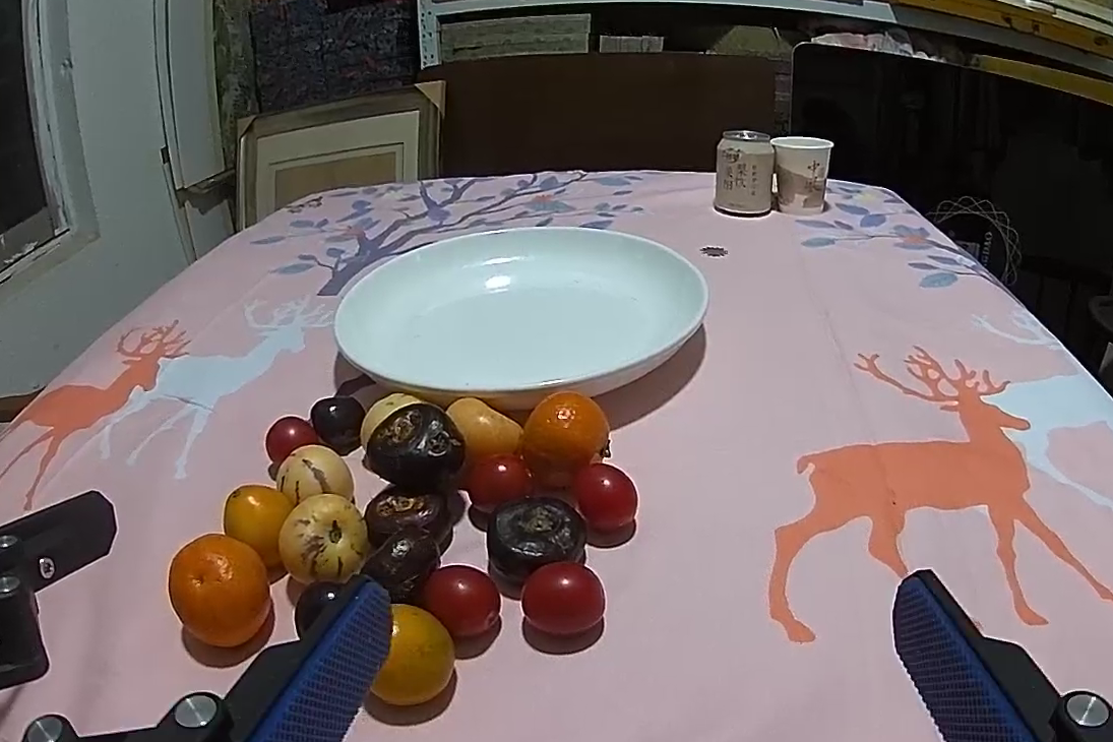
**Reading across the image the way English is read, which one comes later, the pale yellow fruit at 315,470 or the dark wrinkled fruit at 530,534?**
the dark wrinkled fruit

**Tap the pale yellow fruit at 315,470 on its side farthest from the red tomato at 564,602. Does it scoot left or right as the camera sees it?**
right

